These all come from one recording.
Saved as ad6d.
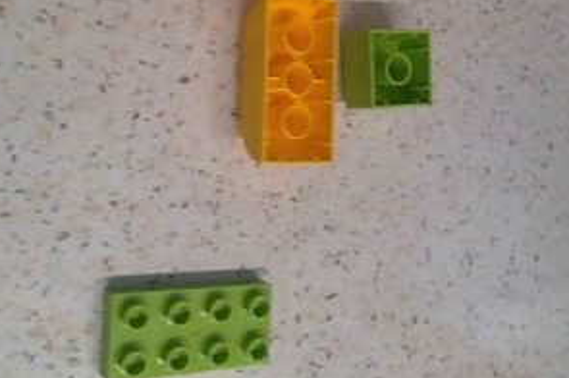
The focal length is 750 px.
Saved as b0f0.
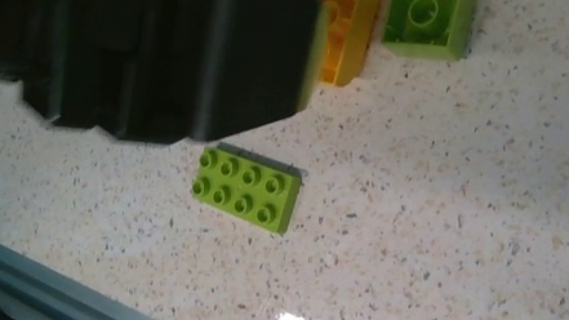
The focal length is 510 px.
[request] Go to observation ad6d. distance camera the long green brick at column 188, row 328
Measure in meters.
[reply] 0.270
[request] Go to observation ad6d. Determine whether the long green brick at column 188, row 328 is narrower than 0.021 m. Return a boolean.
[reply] False
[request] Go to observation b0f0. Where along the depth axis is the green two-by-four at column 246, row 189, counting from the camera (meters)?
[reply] 0.273
